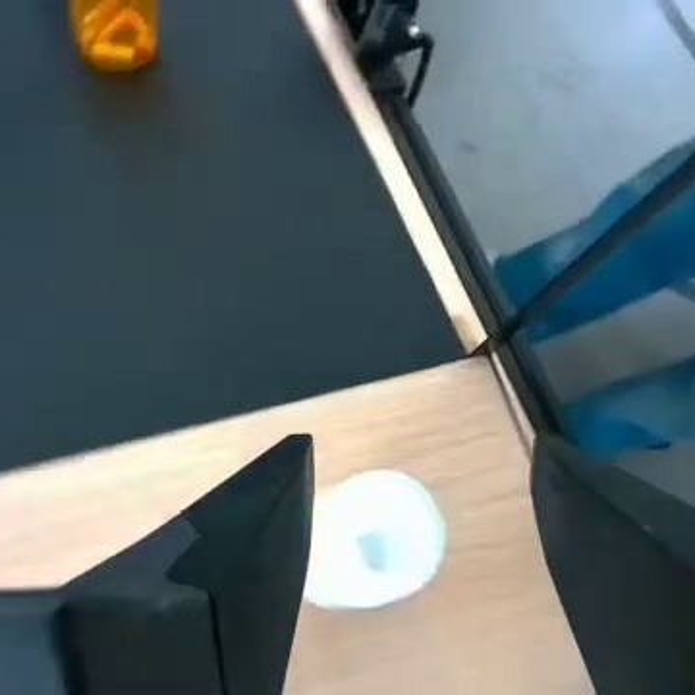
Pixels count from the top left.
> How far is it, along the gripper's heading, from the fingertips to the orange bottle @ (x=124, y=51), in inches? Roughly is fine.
Approximately 10 in.
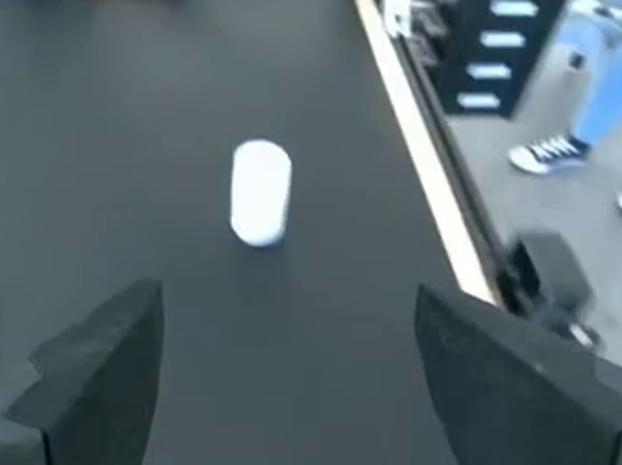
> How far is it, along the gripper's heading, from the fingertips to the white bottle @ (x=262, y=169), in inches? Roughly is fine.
Approximately 9 in.
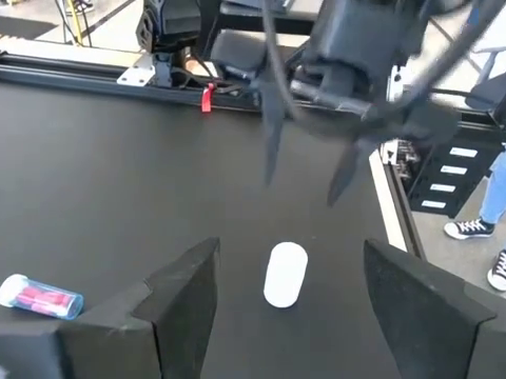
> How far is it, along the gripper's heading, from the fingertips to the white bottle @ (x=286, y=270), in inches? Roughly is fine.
Approximately 6 in.
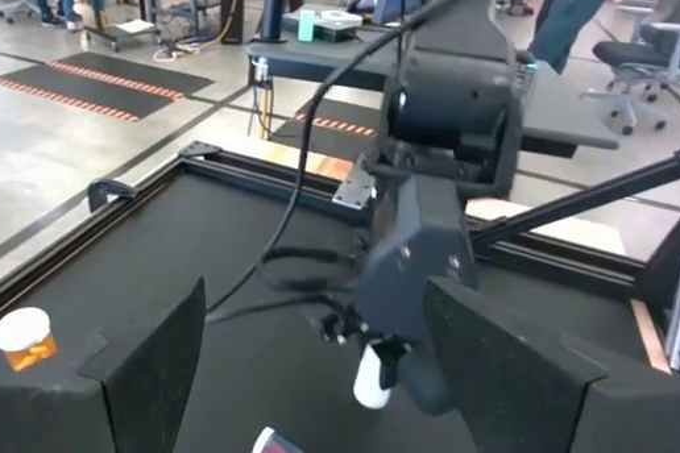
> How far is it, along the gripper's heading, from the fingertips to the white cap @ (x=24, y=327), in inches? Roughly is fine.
Approximately 9 in.
